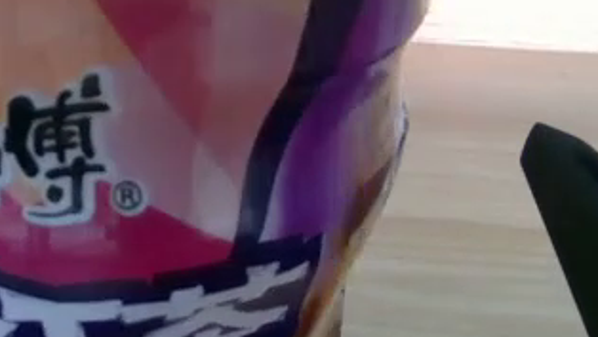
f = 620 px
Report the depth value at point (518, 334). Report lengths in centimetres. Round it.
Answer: Point (518, 334) sits about 23 centimetres away.
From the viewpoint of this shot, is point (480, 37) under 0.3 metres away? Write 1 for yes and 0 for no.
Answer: 0
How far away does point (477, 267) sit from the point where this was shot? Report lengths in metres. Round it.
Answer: The camera is 0.26 metres from point (477, 267).
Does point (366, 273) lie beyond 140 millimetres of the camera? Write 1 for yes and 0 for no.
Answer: 1
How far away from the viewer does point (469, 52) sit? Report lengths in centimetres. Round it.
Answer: Somewhere near 44 centimetres.
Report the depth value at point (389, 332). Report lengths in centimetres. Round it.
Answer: 23 centimetres, roughly.
